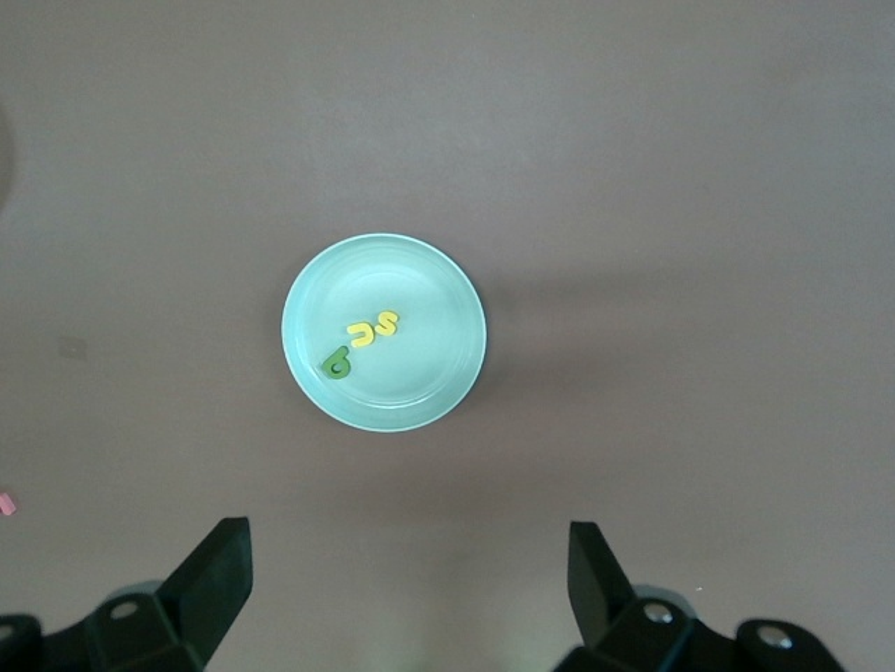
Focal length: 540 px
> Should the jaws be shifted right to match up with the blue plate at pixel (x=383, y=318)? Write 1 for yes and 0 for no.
0
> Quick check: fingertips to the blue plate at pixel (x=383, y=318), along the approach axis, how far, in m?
Close to 0.385 m.
